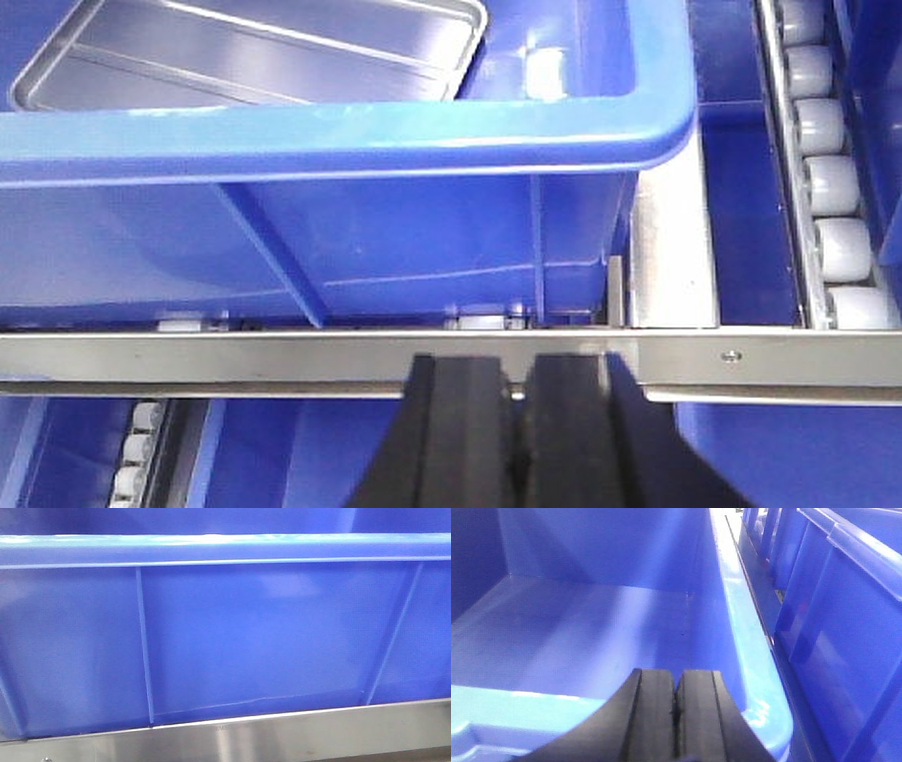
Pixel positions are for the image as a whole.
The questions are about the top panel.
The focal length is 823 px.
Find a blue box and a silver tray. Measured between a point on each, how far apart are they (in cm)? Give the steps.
Blue box: at (392, 132), depth ≈ 24.0 cm
Silver tray: at (252, 39), depth ≈ 49.3 cm
Difference in the image plane ≈ 13.8 cm
Depth difference = 49.3 - 24.0 = 25.3 cm
Total distance = √(difference in the image plane² + depth difference²) = √(13.8² + 25.3²) = 28.8 cm
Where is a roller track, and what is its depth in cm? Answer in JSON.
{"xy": [809, 114], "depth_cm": 45.0}
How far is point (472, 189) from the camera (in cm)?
27.8
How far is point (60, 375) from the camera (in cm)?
42.3
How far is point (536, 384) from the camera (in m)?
0.105
